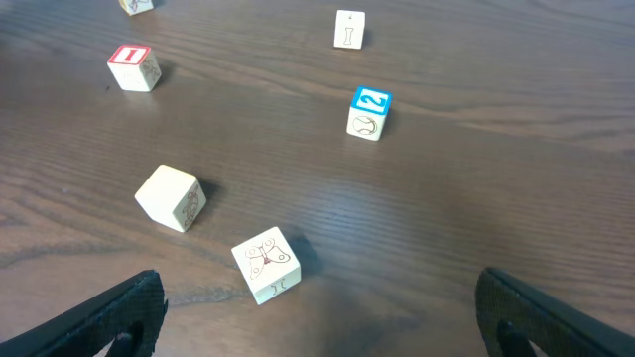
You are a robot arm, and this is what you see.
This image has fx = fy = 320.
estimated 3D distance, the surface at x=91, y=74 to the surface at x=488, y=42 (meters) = 0.434
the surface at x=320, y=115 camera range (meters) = 0.293
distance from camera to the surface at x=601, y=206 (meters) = 0.243
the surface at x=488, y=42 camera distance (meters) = 0.374
